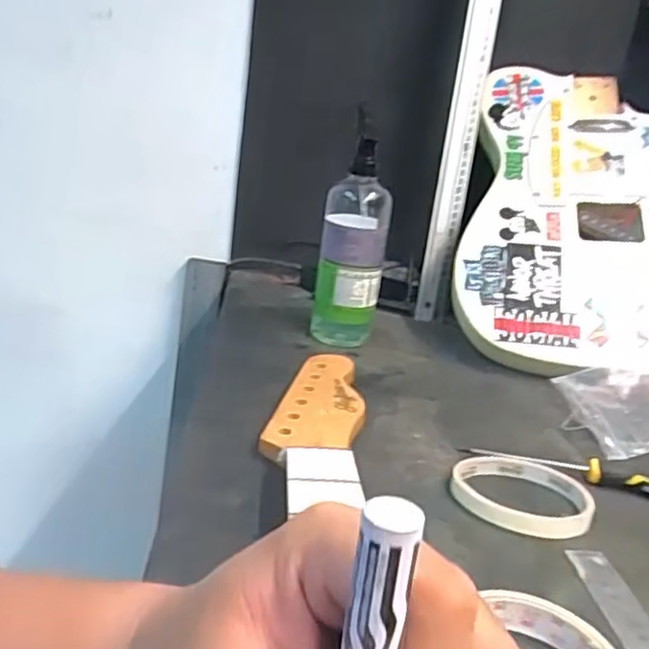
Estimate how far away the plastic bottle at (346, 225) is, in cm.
68.3
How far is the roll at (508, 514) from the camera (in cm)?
46.1
